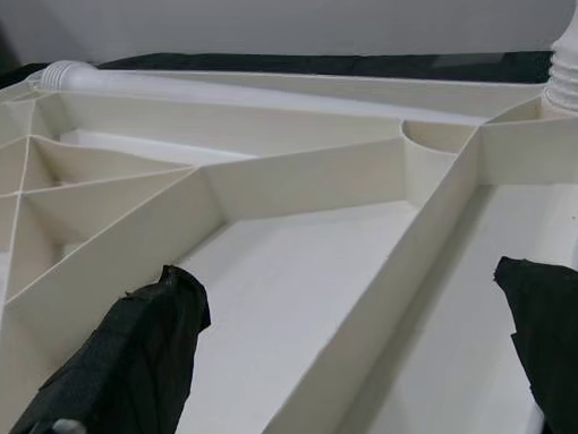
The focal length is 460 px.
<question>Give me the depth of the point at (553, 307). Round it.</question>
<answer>8 cm.</answer>
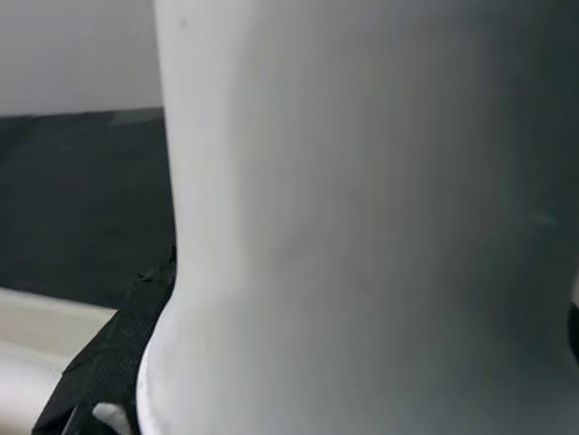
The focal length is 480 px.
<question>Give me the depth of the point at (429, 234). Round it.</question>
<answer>6 cm.</answer>
